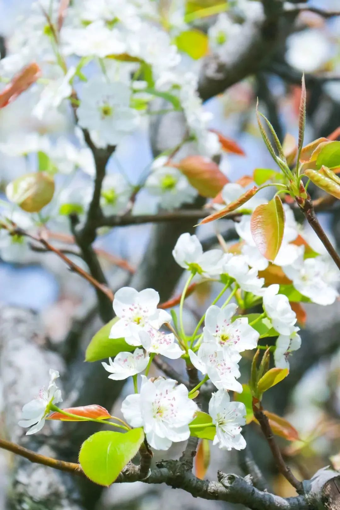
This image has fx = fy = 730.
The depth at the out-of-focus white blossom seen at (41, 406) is 343 millimeters.
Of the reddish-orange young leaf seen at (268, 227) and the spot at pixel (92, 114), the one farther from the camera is the spot at pixel (92, 114).
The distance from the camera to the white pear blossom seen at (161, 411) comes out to 331 millimeters.
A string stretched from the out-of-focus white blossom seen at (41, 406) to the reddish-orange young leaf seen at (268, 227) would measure 140 millimeters.
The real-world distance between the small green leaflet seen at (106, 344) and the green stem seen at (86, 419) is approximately 51 millimeters.
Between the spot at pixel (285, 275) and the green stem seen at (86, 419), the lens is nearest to the green stem seen at (86, 419).
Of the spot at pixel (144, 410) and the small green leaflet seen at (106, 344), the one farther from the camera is the small green leaflet seen at (106, 344).
